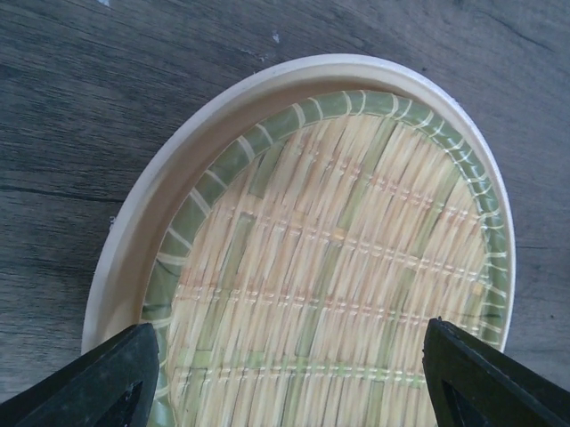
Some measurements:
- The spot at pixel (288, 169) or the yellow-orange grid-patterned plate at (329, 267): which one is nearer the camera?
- The spot at pixel (288, 169) is closer.
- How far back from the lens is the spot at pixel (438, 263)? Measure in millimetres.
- Approximately 171 mm.
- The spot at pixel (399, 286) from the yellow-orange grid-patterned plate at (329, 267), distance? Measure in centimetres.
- About 4.2 cm.
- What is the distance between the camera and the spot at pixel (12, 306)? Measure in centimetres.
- Depth: 10.6 cm.
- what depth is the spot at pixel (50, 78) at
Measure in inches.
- Somewhere near 4.2 in.
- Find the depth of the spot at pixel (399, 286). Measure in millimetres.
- Around 164 mm.
